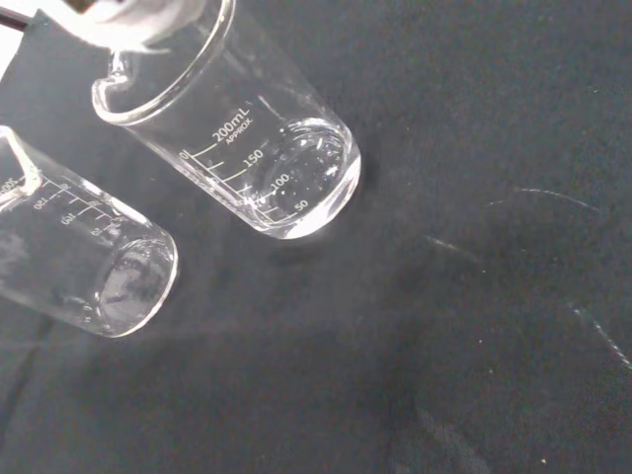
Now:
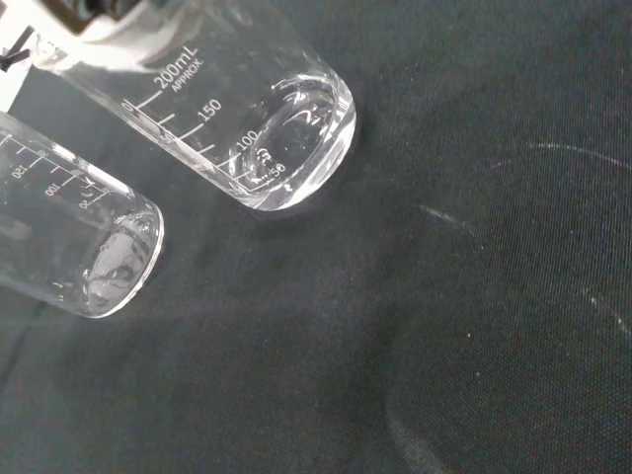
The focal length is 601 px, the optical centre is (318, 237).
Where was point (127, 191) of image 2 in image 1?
[145, 221]
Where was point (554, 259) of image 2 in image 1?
[543, 280]
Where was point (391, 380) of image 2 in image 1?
[417, 380]
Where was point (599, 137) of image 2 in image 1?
[571, 185]
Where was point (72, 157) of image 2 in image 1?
[98, 191]
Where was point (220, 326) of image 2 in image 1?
[249, 341]
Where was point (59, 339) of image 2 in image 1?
[74, 358]
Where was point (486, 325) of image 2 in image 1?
[493, 333]
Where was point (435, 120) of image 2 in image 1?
[433, 165]
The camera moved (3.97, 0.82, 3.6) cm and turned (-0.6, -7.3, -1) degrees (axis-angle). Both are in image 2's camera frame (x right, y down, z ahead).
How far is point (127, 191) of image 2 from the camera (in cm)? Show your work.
In image 1: (145, 221)
Lens distortion: small
Corrected for the turn = (145, 221) rotated by (0.6, 7.3, 1) degrees = (226, 213)
Shift in x = 226 − 127 = 99 px
Pixels from centre = 226 − 318 = -92 px
Depth = (focal length × move right − pixels from centre × move ahead) / shift = (601 × 3.97 − (-92) × 3.6) / 99 = (2385.97 − (-331.2)) / 99 = 2717.17 / 99 = 27.4 cm
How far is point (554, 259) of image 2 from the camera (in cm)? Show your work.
In image 1: (543, 280)
Lens distortion: small
Corrected for the turn = (543, 280) rotated by (0.6, 7.3, 1) degrees = (634, 281)
Shift in x = 634 − 554 = 80 px
Pixels from centre = 634 − 318 = 316 px
Depth = (focal length × move right − pixels from centre × move ahead) / shift = (601 × 3.97 − 316 × 3.6) / 80 = (2385.97 − 1137.6) / 80 = 1248.37 / 80 = 15.6 cm
